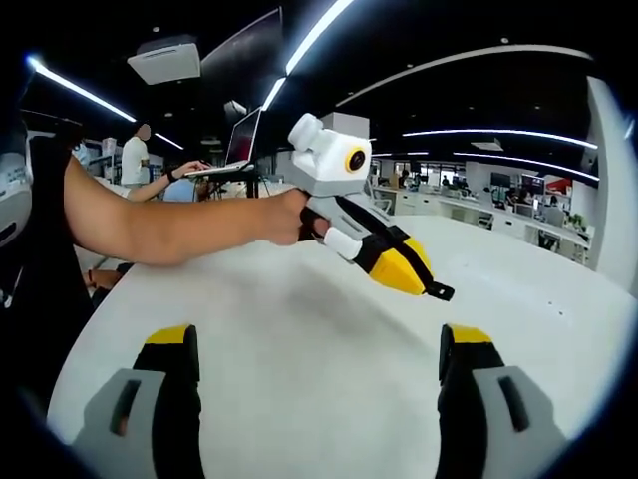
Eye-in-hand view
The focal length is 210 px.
Query: What distance separates the point at (285, 235) from the camera? Tell me briefly.
Result: Around 24 cm.
Query: Distance from the point at (333, 176) to the point at (203, 239)? Tell me briefly.
Result: ~17 cm
Query: Depth check: is the point at (333, 176) in front of the point at (439, 132) from the camera's point of view? (yes/no)
Result: Yes
